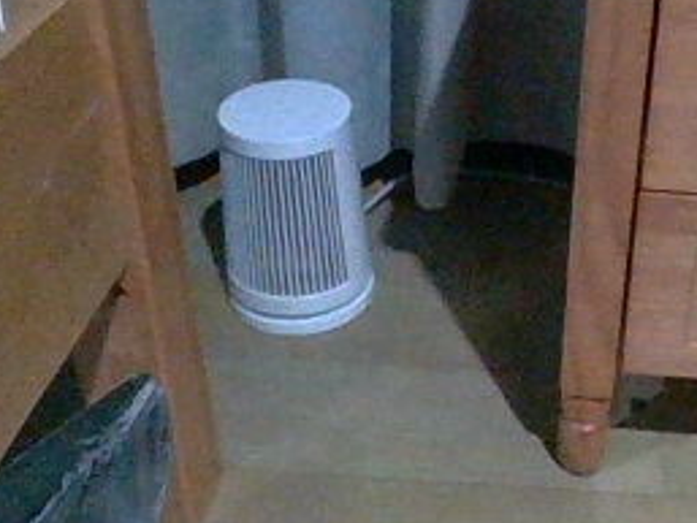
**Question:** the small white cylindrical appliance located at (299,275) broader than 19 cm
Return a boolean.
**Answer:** False

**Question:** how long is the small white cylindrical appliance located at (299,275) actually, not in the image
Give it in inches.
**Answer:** Approx. 8.4 in.

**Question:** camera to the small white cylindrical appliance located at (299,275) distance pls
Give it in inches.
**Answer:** Approx. 35.9 in.

